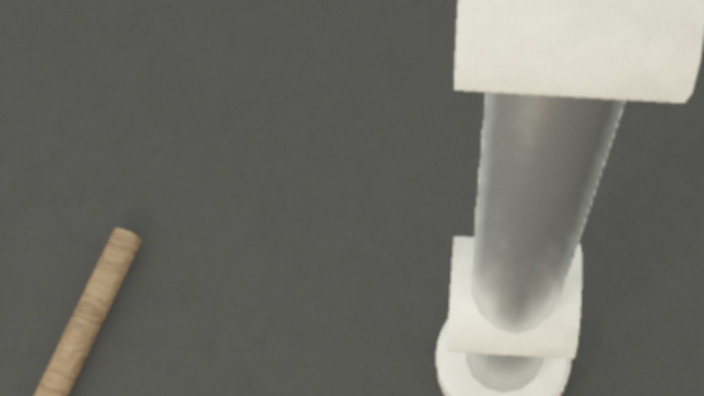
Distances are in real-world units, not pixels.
The vector from point 513,242 to point 528,122 has a length of 19 centimetres.
Ranking point 545,174 and point 513,242 by depth, the farther comes out as point 513,242.
The z-distance from the camera to point 498,362 is 113 centimetres.
In this image, the depth of point 528,122 is roughly 65 centimetres.
Point 660,215 has a depth from the camera of 130 centimetres.
The camera is separated from point 109,257 by 128 centimetres.
Measured from the camera, point 128,234 is 129 centimetres away.
